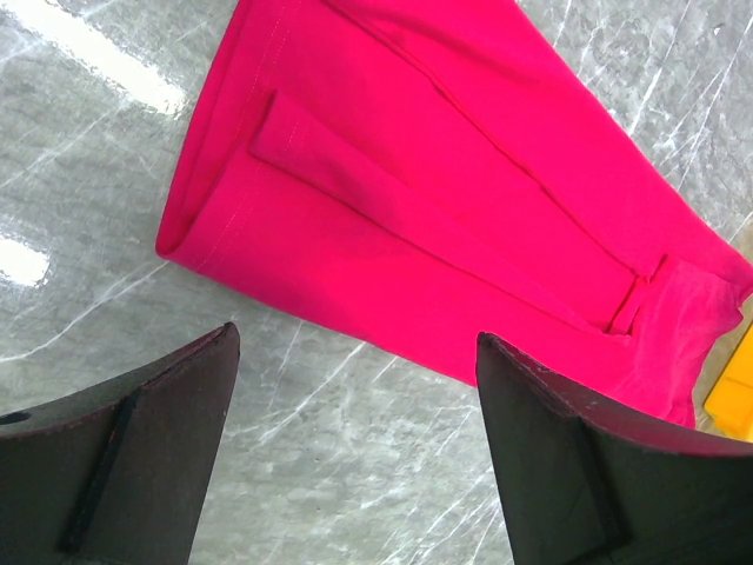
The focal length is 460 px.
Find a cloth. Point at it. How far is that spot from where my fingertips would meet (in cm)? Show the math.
Where the fingertips would meet: pixel (356, 340), depth ≈ 14.9 cm
Cloth: pixel (401, 175), depth ≈ 29.3 cm
Ahead = object depth - fingertip depth = 29.3 - 14.9 = 14.4 cm
Right of the fingertips ≈ 2.3 cm
Down from the fingertips ≈ -8.7 cm
Straight-line distance = √(ahead² + right² + down²) = √(14.4² + 2.3² + (-8.7)²) = 17.0 cm
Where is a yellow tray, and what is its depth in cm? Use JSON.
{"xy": [727, 405], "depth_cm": 60.5}
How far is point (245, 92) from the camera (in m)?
0.23
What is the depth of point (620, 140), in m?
0.38
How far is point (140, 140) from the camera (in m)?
0.22
